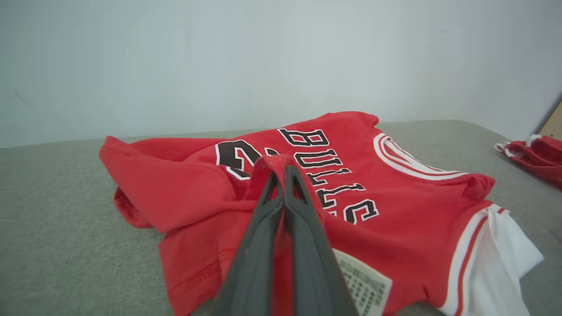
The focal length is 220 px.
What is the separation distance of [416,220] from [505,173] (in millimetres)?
252

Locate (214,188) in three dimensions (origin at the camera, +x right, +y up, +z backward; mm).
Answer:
(-51, -17, -165)

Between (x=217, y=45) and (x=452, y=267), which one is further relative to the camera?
(x=217, y=45)

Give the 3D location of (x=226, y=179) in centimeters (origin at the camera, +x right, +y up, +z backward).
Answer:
(-4.5, -1.0, -17.9)

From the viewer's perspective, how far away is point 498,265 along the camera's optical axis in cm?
16.5

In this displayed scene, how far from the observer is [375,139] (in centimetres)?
32.2

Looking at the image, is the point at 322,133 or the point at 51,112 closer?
the point at 322,133

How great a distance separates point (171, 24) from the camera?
1.258 ft

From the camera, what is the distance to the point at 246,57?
45.0 cm

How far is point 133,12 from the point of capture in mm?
358

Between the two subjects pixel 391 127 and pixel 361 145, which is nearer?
pixel 361 145

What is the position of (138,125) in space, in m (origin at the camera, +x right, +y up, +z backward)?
(-0.307, 0.091, -0.453)

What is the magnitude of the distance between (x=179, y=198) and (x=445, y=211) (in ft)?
0.82

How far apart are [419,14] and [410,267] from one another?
0.61 m

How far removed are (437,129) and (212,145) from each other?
0.48m

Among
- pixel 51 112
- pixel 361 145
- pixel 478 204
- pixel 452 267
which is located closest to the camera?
pixel 452 267

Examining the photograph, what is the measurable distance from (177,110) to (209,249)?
1.353ft

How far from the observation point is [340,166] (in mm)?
268

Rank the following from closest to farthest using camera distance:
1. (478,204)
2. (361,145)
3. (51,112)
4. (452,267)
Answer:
(452,267)
(478,204)
(361,145)
(51,112)

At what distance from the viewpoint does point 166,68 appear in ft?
1.37

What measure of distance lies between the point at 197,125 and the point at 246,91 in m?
0.14

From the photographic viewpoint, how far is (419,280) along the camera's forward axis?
0.493ft

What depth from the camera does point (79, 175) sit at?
225mm
